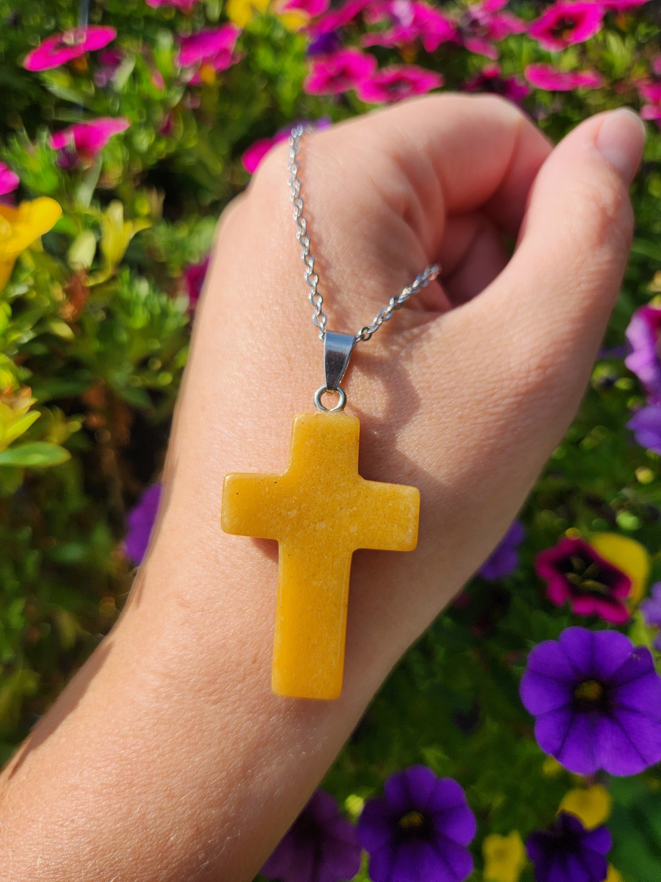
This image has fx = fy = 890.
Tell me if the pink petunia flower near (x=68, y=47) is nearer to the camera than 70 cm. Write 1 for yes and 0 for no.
1

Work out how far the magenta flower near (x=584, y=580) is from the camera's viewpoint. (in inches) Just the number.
13.0

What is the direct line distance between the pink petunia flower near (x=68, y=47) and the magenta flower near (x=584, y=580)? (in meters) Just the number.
0.349

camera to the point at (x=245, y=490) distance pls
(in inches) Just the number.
10.7

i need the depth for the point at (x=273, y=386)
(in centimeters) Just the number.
29.8

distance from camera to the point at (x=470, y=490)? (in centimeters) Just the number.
29.2

